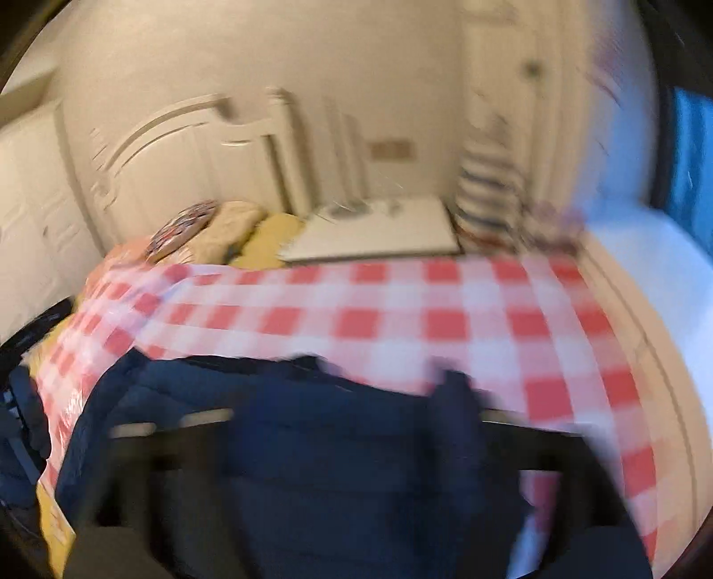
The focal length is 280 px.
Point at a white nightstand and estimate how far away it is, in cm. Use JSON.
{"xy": [404, 226], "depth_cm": 88.1}
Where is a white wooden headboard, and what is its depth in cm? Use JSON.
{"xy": [184, 157], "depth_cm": 101.0}
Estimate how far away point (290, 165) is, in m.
1.00
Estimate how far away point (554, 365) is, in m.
0.26
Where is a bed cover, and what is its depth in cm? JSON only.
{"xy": [526, 326], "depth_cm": 31.2}
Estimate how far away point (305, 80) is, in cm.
81.2
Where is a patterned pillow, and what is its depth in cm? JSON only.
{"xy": [191, 220], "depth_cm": 92.3}
